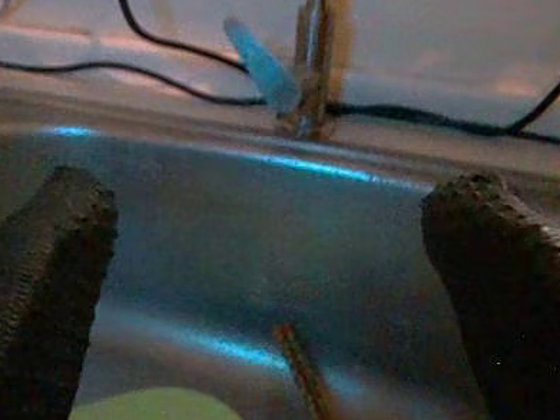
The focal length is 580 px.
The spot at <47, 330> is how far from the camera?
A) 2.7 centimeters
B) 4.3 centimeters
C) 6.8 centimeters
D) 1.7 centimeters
C
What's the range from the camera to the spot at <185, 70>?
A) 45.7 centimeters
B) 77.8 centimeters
A
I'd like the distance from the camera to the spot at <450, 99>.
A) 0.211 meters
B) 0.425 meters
B
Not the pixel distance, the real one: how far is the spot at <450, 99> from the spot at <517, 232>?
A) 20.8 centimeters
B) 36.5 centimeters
B
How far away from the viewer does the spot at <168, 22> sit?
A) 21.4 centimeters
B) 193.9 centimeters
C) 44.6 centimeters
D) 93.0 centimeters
C
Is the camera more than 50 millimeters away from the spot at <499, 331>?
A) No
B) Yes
B
